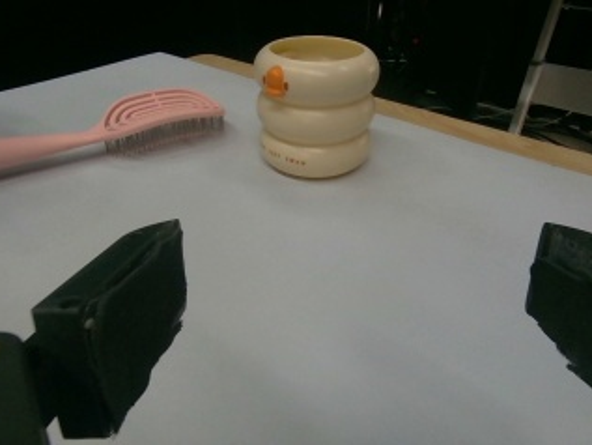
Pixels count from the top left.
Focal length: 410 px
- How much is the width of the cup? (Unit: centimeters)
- 9.7 cm
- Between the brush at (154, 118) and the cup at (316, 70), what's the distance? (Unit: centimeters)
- 16.8 cm
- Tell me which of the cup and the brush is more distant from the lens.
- the brush
